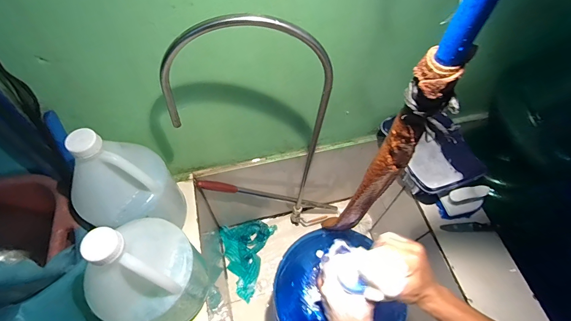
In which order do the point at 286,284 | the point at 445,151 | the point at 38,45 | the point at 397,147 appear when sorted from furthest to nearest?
the point at 445,151
the point at 286,284
the point at 38,45
the point at 397,147

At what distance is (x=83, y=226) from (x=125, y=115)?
198 mm

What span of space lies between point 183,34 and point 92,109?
253 mm

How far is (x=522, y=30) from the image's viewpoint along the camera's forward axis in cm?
67.9

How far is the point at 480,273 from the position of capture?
25.33 inches

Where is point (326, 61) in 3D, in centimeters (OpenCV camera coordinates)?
(5.4, -13.1, 40.9)

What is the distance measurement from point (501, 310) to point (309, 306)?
1.254 feet

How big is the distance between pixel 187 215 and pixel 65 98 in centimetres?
31.2

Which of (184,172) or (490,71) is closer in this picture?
(184,172)

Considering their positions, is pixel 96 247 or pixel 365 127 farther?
pixel 365 127

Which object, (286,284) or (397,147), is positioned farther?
(286,284)

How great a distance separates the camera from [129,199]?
48.8 centimetres

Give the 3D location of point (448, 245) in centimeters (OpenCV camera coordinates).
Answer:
(35.3, 18.3, 66.8)

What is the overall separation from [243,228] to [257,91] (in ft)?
1.971

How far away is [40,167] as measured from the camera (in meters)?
0.568

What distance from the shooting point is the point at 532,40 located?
0.662m

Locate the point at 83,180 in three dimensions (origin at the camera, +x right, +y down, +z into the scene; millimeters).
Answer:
(-295, 29, 452)

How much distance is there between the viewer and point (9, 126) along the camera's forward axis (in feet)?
1.566

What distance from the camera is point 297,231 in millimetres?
1044

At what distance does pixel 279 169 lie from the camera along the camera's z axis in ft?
3.131

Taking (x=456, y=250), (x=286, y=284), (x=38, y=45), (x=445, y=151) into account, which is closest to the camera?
(x=38, y=45)

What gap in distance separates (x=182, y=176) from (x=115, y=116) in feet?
0.759

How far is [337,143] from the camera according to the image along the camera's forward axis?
786 millimetres
